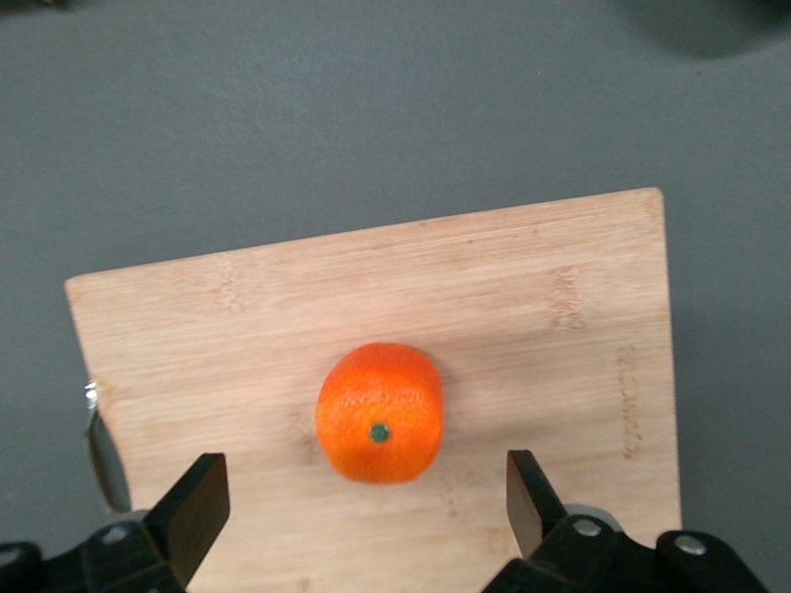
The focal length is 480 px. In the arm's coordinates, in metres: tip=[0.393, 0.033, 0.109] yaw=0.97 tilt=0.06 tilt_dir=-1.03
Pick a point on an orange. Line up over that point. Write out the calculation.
Orange: pixel (378, 414)
Spot straight below the gripper: (379, 420)
Error right in the picture ≈ 0.000 m
Error up in the picture ≈ 0.004 m
Picture right, in the arm's axes = (cos(yaw), sin(yaw)) = (cos(0.97), sin(0.97)) = (0.565, 0.825)
Picture up, in the arm's axes = (-sin(yaw), cos(yaw)) = (-0.825, 0.565)
Move = error right · picture right + error up · picture up = 0.000 · (0.565, 0.825) + 0.004 · (-0.825, 0.565) = (-0.003, 0.002) m
Target = tip + move = (0.393, 0.033) + (-0.003, 0.002) = (0.390, 0.035) m
Distance to move = √((-0.003)² + 0.002²) = 0.004 m
Lined up before moving (within 0.02 m)? 0.004 < 0.02, so yes
